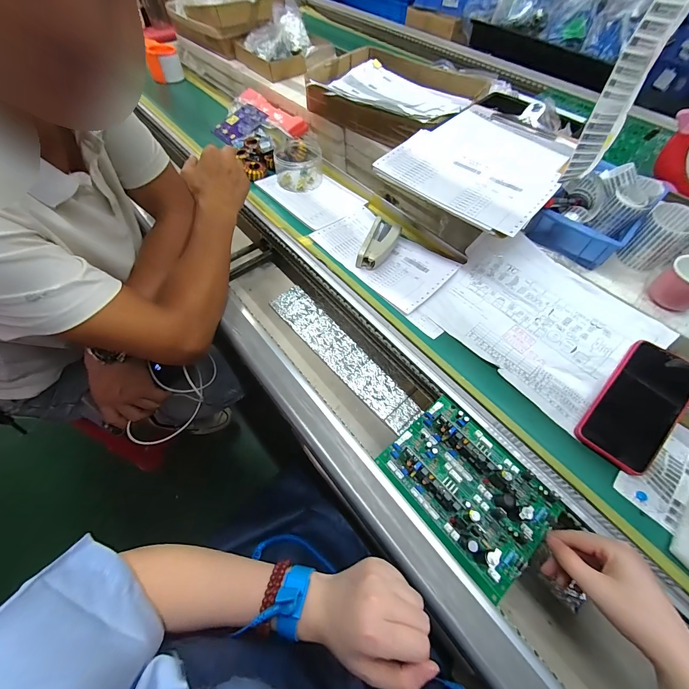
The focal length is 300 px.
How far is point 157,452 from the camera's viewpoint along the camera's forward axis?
3.355 ft

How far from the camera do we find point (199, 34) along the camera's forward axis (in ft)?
2.936

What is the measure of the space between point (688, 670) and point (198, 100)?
138.5cm

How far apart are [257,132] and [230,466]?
1.027m

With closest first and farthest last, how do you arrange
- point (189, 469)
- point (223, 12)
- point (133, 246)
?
point (133, 246), point (223, 12), point (189, 469)

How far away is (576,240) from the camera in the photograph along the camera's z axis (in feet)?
1.528

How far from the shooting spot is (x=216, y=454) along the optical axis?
1.078 metres

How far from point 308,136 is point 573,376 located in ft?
2.729

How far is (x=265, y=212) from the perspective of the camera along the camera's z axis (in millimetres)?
597

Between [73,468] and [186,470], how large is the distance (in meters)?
0.442

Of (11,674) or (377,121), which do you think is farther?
(377,121)

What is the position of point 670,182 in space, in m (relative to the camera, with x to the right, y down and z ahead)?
(0.633, -0.315, 0.588)

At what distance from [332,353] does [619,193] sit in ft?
1.642

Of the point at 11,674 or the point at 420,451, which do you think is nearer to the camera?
the point at 11,674

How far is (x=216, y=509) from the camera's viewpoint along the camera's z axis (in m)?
1.040

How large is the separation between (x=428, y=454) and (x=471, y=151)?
47.2 cm

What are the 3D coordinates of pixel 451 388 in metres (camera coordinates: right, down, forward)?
(0.147, 0.061, 0.414)

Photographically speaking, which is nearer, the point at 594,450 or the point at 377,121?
the point at 594,450

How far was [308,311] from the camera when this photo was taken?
605mm

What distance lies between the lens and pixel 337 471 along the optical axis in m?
0.358

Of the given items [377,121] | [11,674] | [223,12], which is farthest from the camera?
[223,12]

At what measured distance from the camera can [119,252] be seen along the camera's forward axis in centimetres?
45.3

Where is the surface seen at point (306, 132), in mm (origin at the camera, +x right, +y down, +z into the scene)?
(-99, -550, 784)
